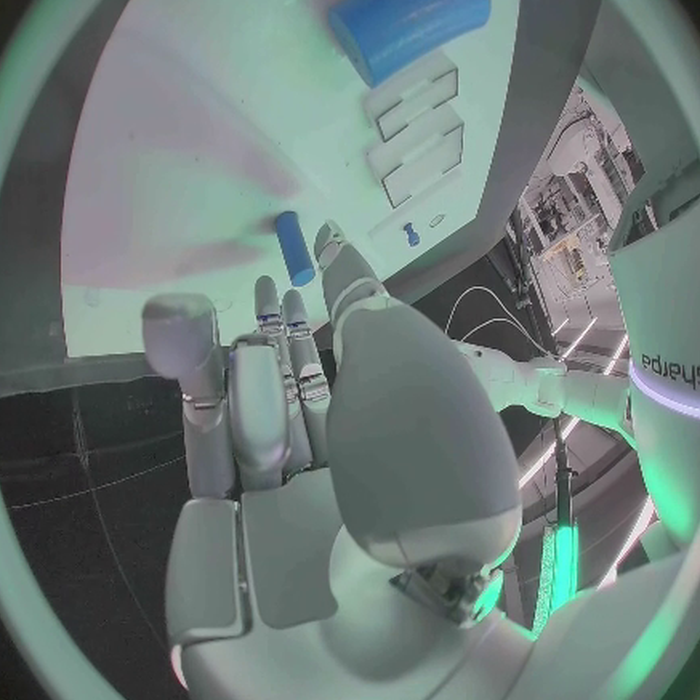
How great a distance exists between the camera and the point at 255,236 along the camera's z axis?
137 millimetres

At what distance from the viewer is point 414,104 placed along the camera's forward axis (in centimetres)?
8.7

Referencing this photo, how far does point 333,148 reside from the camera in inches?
4.25

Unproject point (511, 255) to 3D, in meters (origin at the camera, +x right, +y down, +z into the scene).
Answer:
(0.610, -0.279, 0.643)

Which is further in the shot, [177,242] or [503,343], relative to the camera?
[503,343]

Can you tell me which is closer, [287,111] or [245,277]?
[287,111]

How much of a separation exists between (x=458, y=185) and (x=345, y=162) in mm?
154

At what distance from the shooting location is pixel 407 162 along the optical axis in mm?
121

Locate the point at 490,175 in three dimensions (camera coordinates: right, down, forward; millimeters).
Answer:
(179, -176, 202)

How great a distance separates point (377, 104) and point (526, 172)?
0.324 metres

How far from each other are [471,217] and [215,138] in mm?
358

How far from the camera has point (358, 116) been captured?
0.095 meters

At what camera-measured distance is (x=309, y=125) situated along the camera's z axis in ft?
0.292

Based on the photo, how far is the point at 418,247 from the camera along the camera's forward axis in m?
0.300

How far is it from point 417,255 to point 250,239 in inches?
10.87

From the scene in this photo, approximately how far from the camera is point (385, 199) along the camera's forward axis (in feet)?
0.565

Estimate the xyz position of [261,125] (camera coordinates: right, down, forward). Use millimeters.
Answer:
(-43, -86, 77)

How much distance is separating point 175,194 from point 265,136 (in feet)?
0.170

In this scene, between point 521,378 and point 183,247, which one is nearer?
point 183,247

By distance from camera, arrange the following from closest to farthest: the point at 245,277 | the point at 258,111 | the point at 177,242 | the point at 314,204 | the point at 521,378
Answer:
the point at 258,111 < the point at 177,242 < the point at 314,204 < the point at 245,277 < the point at 521,378

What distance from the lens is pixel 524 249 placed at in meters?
0.542

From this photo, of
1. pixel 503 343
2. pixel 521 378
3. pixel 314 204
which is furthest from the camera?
pixel 503 343

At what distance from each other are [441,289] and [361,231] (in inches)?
24.09
